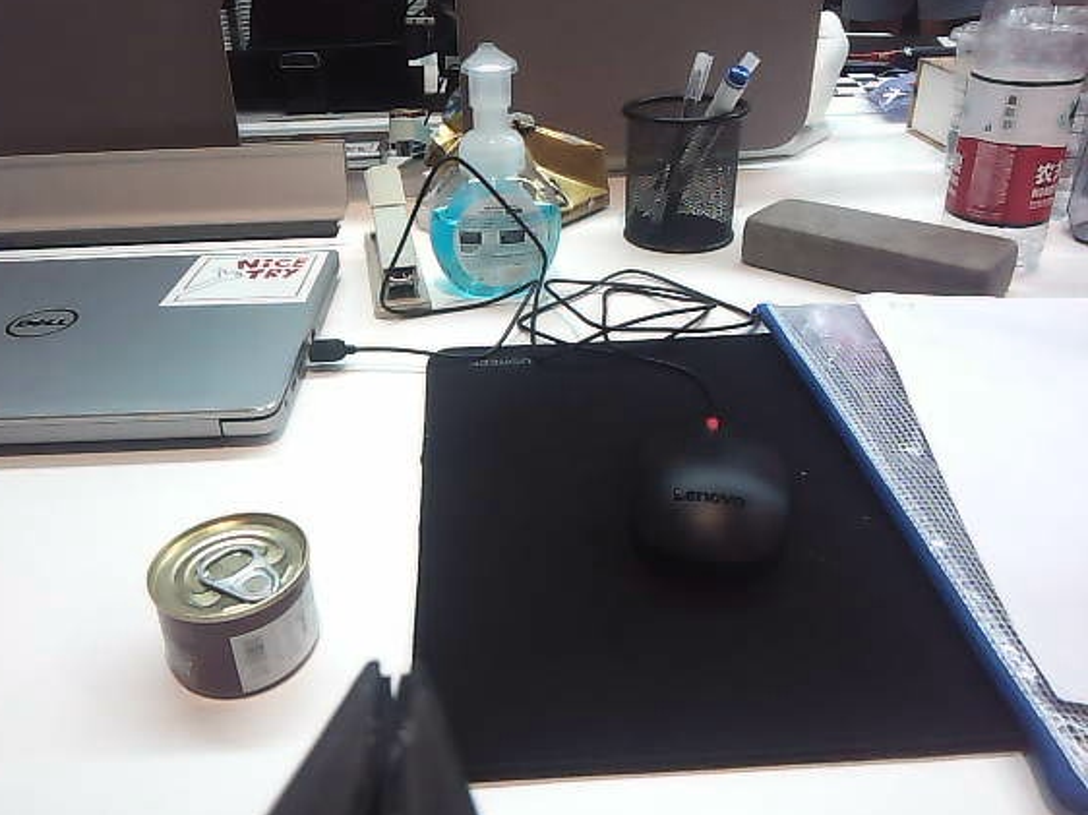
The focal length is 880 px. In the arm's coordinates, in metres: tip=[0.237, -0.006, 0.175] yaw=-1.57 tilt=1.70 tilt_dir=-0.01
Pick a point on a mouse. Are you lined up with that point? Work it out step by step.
Mouse: pixel (711, 500)
Spot straight below the gripper: below the image
Error right in the image ≈ 0.088 m
Error up in the image ≈ 0.210 m
Image right, in the arm's axes = (cos(yaw), sin(yaw)) = (cos(-1.57), sin(-1.57)) = (0.001, -1.000)
Image up, in the arm's axes = (-sin(yaw), cos(yaw)) = (1.000, 0.001)
Move = error right × image right + error up × image up = 0.088 × (0.001, -1.000) + 0.210 × (1.000, 0.001) = (0.210, -0.088) m
New position = tip + move = (0.237, -0.006) + (0.210, -0.088) = (0.447, -0.094) m
Distance to move = √(0.210² + (-0.088)²) = 0.228 m
Lined up (within 0.02 m)? 0.228 ≥ 0.02, so no
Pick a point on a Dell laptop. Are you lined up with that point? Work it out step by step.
Dell laptop: pixel (109, 349)
Spot straight below the gripper: below the image
Error right in the image ≈ -0.207 m
Error up in the image ≈ 0.373 m
Image right, in the arm's axes = (cos(yaw), sin(yaw)) = (cos(-1.57), sin(-1.57)) = (0.001, -1.000)
Image up, in the arm's axes = (-sin(yaw), cos(yaw)) = (1.000, 0.001)
Move = error right × image right + error up × image up = -0.207 × (0.001, -1.000) + 0.373 × (1.000, 0.001) = (0.373, 0.207) m
New position = tip + move = (0.237, -0.006) + (0.373, 0.207) = (0.610, 0.201) m
Distance to move = √(0.373² + 0.207²) = 0.427 m
Lined up (within 0.02 m)? 0.427 ≥ 0.02, so no
